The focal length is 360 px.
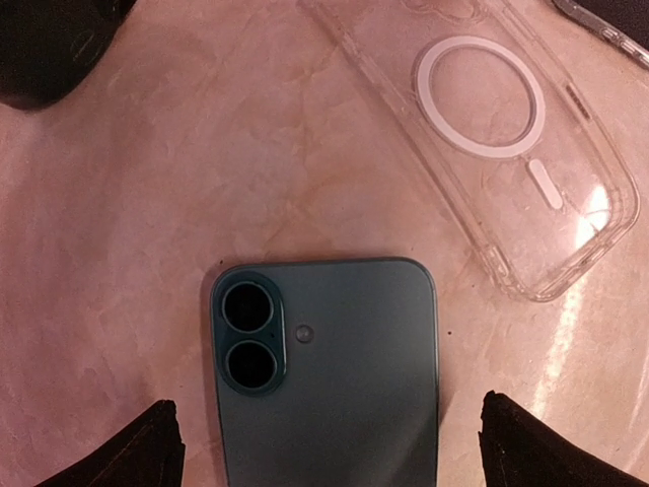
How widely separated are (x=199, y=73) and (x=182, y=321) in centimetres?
9.6

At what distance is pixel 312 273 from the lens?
0.110 meters

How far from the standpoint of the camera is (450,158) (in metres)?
0.119

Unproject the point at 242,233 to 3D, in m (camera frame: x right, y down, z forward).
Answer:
(-0.028, -0.003, 0.118)

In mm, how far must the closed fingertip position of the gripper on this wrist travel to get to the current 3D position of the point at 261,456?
32

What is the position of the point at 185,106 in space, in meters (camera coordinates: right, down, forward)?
(-0.055, -0.054, 0.125)

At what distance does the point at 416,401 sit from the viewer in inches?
4.14

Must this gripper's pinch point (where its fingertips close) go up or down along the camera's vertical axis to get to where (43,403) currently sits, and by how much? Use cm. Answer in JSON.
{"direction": "down", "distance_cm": 1.9}

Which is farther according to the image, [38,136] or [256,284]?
[38,136]

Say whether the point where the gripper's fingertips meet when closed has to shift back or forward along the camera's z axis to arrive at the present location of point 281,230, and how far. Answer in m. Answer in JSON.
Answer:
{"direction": "forward", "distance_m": 0.024}

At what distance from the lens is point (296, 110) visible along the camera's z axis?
12.3 centimetres

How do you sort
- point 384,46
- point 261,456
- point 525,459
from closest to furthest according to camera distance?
1. point 525,459
2. point 261,456
3. point 384,46

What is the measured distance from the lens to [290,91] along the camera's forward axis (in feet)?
0.408

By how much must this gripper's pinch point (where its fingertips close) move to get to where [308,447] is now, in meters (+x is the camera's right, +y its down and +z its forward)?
(-0.007, 0.015, 0.010)

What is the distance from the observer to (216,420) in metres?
0.111

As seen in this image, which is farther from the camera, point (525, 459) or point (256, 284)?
point (256, 284)

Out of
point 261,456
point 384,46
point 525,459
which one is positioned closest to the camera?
point 525,459

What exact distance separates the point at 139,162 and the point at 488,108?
13.6cm

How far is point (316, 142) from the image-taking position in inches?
4.78

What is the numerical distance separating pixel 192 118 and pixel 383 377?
0.376 ft

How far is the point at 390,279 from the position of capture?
11.0 centimetres

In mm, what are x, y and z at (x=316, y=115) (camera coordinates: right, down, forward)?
(-3, -46, 123)

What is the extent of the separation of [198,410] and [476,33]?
0.184 meters

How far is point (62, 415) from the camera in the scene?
0.112 metres

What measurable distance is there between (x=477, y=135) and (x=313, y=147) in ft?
0.197

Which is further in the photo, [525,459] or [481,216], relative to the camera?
[481,216]

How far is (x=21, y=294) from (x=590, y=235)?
0.241 meters
